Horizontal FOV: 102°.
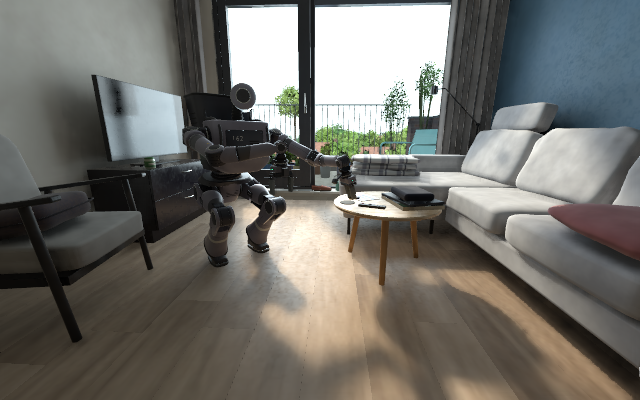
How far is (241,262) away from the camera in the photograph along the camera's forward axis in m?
1.67

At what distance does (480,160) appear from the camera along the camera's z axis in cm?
237.0

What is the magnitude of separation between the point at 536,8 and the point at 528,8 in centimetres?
11.9

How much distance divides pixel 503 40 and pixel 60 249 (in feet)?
12.33

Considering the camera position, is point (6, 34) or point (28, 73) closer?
point (6, 34)

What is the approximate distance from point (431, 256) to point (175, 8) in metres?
3.52

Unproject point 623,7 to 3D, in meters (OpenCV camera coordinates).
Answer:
(1.852, -1.175, 1.587)

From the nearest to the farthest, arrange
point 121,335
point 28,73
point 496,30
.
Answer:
1. point 121,335
2. point 28,73
3. point 496,30

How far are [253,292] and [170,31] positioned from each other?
2950 mm

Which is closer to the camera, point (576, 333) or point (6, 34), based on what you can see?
point (576, 333)

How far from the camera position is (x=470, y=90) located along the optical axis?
110.98 inches

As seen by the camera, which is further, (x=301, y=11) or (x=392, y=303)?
(x=301, y=11)

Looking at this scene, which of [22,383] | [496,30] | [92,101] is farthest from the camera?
[496,30]

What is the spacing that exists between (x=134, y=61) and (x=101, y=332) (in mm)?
2253

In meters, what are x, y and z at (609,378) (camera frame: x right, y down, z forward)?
(0.984, 0.607, 0.884)

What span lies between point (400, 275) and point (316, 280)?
1.629 feet

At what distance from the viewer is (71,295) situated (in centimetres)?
132.1

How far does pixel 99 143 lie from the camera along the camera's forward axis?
6.417 ft

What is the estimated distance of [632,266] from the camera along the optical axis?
2.497 ft

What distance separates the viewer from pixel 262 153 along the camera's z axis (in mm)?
1182

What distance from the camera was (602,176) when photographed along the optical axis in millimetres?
1306

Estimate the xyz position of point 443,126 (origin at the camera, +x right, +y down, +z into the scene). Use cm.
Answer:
(136.4, -81.2, 287.2)

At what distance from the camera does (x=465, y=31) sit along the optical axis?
2686 mm
